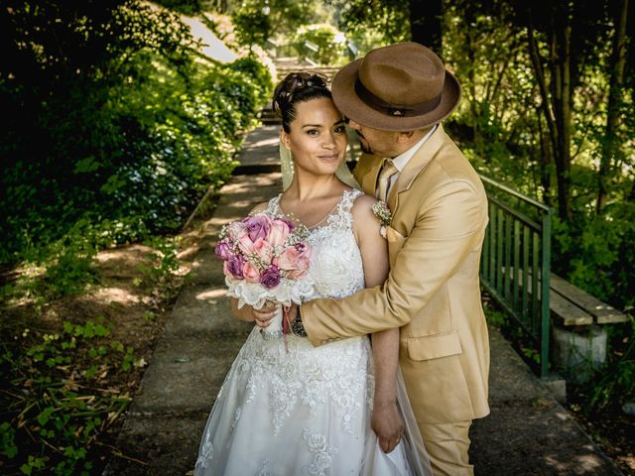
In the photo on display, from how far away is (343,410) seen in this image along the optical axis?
99.2 inches

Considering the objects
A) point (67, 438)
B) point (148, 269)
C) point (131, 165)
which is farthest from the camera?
point (131, 165)

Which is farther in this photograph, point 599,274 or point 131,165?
point 131,165

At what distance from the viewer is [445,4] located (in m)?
7.75

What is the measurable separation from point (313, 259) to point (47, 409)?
8.04 feet

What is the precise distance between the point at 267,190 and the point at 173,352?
4.26m

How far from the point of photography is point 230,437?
2.73m

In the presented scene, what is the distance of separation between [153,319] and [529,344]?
3237mm

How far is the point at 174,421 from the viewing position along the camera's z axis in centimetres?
385

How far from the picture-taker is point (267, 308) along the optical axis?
2.42 metres

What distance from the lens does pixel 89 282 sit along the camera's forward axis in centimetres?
555

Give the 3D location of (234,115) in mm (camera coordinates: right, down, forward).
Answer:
(-1765, -2610, 12656)

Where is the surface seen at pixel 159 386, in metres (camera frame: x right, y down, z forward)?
(-1.13, 1.06, 4.26)

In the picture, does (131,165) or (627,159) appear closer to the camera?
(627,159)

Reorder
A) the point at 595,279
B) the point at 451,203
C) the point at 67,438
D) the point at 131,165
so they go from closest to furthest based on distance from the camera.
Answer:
the point at 451,203 < the point at 67,438 < the point at 595,279 < the point at 131,165

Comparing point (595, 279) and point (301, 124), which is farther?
point (595, 279)

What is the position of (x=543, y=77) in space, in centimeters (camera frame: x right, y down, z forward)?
(220, -156, 579)

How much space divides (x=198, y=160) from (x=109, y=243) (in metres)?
2.58

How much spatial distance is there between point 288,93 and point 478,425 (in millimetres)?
2403

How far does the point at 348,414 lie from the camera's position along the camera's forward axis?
8.25 ft

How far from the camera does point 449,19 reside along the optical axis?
817cm

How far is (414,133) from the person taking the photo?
2.48 metres

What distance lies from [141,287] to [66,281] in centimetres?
71
